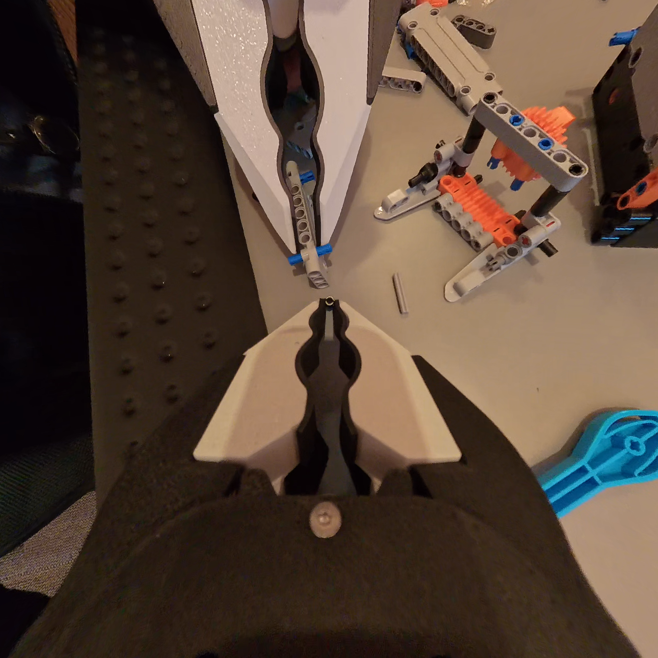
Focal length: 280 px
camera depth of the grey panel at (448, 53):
7.0 inches
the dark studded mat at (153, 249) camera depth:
6.5 inches
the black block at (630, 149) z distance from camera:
5.4 inches
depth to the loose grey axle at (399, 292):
6.0 inches
